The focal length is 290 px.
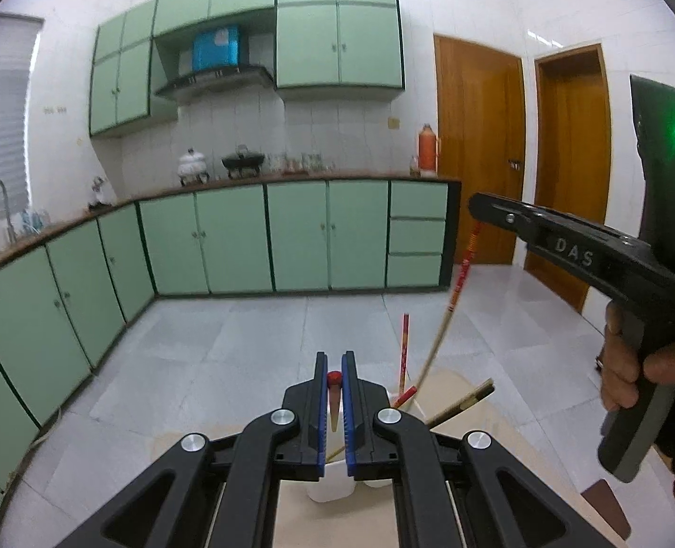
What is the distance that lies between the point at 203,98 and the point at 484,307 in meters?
2.576

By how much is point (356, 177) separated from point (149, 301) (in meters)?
1.687

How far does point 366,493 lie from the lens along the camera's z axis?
0.301m

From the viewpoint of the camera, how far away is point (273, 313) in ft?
5.652

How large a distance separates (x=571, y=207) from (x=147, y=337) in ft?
10.659

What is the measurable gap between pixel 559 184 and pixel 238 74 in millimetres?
2612

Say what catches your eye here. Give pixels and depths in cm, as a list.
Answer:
- white holder (328, 488): 27.1 cm

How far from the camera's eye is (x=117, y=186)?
1.888 meters

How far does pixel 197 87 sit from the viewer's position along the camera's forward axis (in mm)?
1486

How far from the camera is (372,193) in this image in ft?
5.422

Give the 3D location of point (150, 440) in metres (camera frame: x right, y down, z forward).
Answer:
(-0.723, 0.632, 0.806)

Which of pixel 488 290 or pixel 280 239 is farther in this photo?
pixel 488 290

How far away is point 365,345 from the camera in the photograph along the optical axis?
142.9cm

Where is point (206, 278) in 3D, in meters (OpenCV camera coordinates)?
(-0.888, 0.028, 1.835)

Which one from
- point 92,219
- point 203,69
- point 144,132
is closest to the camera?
point 92,219

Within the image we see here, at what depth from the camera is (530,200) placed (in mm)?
2139

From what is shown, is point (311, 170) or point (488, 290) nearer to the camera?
point (311, 170)

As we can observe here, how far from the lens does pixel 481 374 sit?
1.177 meters
